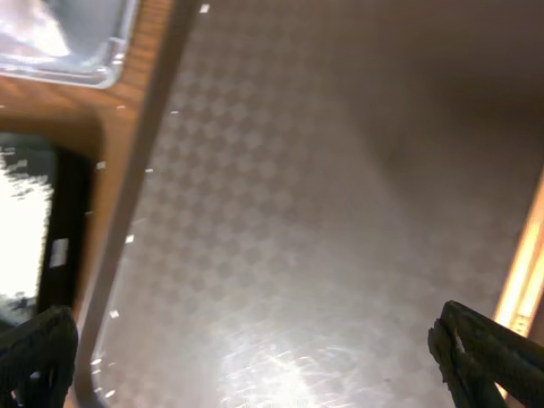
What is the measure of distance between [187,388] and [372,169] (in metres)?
0.207

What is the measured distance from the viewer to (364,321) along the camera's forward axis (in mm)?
236

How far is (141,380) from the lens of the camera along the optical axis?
11.17 inches

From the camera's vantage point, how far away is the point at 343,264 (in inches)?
9.56

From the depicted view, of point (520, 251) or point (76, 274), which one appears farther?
point (76, 274)

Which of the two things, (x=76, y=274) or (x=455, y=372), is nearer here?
(x=455, y=372)

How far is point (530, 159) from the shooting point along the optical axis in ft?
0.707

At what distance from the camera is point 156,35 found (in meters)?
0.304

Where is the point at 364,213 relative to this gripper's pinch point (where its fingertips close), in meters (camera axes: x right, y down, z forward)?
(0.065, -0.028, 0.147)

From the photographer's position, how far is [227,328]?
264 mm

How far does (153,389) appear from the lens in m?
0.280

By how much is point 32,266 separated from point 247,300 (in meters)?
0.216

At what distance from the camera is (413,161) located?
23.5 cm

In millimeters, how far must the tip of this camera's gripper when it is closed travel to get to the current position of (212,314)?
185

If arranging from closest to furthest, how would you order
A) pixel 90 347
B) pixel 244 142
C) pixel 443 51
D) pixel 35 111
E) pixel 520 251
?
1. pixel 520 251
2. pixel 443 51
3. pixel 244 142
4. pixel 90 347
5. pixel 35 111

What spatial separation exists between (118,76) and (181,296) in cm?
19.8

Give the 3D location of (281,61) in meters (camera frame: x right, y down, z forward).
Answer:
(0.007, -0.103, 0.267)

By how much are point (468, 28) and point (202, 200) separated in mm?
208

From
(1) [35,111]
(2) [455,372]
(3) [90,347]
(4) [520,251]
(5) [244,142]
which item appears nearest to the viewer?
(2) [455,372]

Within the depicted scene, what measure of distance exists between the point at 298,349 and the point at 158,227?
0.462 ft

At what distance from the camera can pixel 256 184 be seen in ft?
0.872

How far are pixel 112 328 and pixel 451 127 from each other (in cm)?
29.1

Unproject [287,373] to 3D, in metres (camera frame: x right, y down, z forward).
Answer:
(0.010, 0.114, 0.249)

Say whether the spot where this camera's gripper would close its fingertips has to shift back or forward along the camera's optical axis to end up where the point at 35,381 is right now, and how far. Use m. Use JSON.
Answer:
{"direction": "back", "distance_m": 0.018}

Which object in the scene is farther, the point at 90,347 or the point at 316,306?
the point at 90,347

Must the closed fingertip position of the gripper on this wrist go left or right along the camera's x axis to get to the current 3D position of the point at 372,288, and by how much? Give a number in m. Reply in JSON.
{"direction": "right", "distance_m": 0.069}

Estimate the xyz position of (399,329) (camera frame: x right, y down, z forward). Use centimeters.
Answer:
(7.8, 7.7, 23.0)
